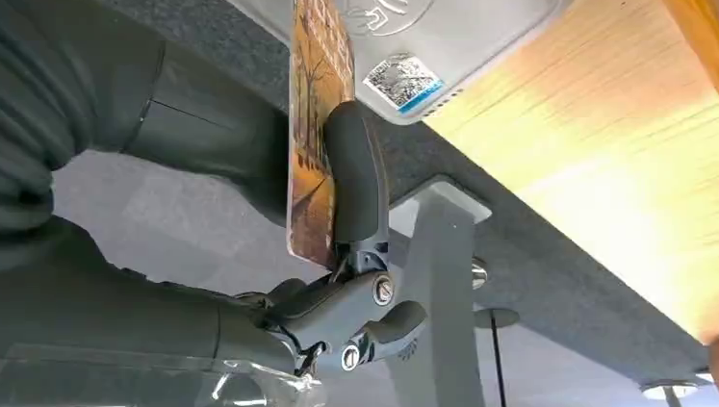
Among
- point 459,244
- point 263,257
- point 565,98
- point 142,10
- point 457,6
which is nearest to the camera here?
point 457,6

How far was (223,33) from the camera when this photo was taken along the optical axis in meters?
1.005

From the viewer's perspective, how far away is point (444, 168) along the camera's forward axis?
1.388 meters

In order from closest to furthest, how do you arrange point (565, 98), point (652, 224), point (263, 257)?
point (565, 98) → point (652, 224) → point (263, 257)

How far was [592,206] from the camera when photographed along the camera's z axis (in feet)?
0.917

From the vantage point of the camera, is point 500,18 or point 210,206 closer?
point 500,18

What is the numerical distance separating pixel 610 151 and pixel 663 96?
0.127 feet

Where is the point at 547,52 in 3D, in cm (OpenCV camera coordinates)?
(8.4, -6.8, 19.3)

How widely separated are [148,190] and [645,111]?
1613 millimetres

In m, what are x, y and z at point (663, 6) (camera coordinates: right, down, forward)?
(0.121, -0.079, 0.172)

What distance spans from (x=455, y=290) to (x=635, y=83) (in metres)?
1.163

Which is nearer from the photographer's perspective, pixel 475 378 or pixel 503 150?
pixel 503 150

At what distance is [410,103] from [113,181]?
160.3 centimetres

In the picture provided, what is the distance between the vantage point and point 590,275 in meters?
1.923

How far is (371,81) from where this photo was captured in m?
0.172

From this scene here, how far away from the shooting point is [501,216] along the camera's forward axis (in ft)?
5.174

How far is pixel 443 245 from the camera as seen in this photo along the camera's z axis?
1.361 meters

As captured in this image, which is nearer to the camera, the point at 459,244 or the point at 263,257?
the point at 459,244

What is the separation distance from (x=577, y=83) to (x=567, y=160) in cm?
5.5

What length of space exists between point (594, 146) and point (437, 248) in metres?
1.120

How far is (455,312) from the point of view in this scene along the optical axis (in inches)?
49.66

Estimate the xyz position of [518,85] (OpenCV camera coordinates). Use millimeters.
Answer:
(77, -58, 207)

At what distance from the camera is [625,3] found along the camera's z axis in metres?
0.173
